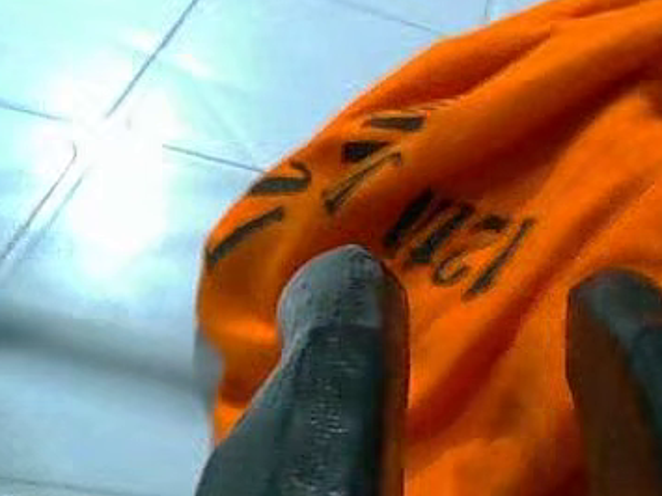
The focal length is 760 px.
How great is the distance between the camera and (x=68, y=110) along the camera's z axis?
24.4 centimetres

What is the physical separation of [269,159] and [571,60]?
0.379 ft

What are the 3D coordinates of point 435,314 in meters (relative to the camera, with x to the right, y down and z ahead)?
(0.021, 0.013, 0.149)

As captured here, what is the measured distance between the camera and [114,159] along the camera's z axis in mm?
236

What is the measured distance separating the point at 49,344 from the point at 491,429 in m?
0.115

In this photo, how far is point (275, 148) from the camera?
260 mm

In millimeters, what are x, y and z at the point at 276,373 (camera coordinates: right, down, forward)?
(-5, 12, 71)

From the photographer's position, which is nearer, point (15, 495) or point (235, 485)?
point (235, 485)

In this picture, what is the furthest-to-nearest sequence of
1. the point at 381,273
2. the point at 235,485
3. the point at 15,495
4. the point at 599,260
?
the point at 15,495 → the point at 599,260 → the point at 381,273 → the point at 235,485

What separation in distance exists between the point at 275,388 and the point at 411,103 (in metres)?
0.158

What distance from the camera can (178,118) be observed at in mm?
256

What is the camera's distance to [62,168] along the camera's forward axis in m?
0.228

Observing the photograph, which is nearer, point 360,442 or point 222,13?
point 360,442

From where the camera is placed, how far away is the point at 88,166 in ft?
0.757

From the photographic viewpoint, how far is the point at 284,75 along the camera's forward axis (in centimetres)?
28.8

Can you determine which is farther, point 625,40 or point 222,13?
point 222,13

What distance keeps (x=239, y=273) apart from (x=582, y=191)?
0.085m

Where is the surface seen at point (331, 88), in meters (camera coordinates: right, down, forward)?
(0.001, -0.061, 0.291)

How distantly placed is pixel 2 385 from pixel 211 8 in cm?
17.7

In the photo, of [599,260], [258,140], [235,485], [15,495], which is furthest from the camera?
[258,140]

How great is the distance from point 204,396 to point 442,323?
73mm

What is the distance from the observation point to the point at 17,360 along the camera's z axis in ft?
0.600

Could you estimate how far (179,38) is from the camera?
0.284 m
